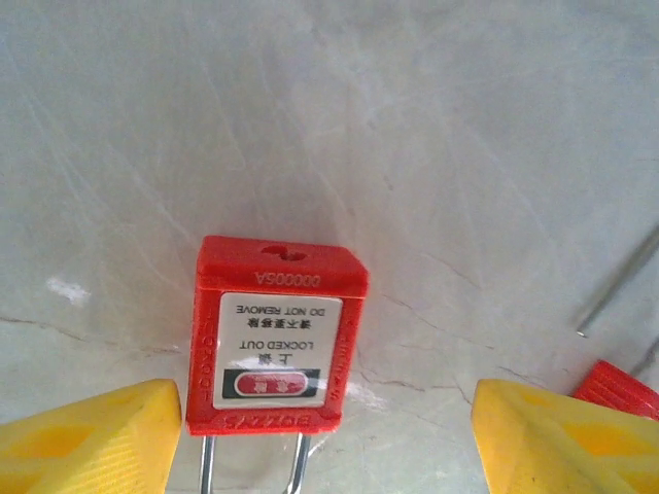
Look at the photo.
Using the camera on the wrist, should the hand be nudged up or down to point right at the keyhole at (280, 251)?
Answer:
up
Check: the keyhole at (280, 251) lies to the left of the end effector?
Answer:
yep
